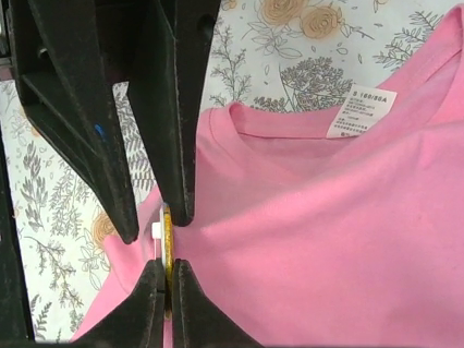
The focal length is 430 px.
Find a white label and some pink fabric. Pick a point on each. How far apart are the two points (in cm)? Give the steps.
White label: pixel (366, 105), depth ~ 28.2 cm
Pink fabric: pixel (378, 239), depth ~ 25.0 cm
Gap across the image ~ 8.7 cm
Depth gap = 28.2 - 25.0 = 3.2 cm
Straight-line distance = sqrt(gap across the image**2 + depth gap**2) = sqrt(8.7**2 + 3.2**2) = 9.3 cm
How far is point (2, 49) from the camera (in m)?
0.177
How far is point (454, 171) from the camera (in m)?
0.234
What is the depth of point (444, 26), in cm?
26.2
